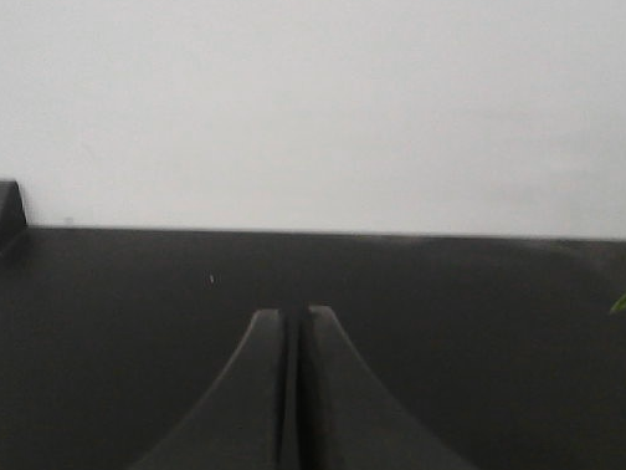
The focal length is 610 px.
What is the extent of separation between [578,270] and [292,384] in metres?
0.732

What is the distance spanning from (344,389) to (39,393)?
1.764ft

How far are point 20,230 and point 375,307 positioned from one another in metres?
0.495

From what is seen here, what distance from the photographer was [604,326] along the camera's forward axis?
0.663 m

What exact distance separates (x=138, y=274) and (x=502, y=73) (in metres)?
0.496

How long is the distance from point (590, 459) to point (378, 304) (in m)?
0.252

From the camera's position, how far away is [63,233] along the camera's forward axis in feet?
2.695

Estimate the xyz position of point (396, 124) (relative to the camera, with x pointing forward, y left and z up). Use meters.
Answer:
(0.769, -0.106, 0.139)

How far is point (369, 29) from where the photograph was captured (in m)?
0.709

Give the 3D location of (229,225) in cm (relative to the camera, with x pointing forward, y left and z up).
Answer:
(83.9, 11.4, 1.3)

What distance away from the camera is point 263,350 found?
0.102 metres

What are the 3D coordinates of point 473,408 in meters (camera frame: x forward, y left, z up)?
(0.549, -0.139, -0.150)

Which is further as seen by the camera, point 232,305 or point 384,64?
point 384,64

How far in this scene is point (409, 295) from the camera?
0.702 metres

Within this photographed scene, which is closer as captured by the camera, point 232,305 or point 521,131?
point 232,305

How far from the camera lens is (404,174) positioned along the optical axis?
803 mm

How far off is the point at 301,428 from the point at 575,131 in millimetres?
766

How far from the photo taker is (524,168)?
2.624 feet

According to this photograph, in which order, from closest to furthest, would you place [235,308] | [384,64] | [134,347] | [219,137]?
[134,347]
[235,308]
[384,64]
[219,137]

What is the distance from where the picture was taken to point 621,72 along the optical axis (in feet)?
2.418

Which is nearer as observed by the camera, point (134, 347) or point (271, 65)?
point (134, 347)

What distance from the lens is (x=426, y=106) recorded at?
2.481 ft

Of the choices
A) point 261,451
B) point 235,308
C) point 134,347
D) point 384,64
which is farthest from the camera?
point 384,64
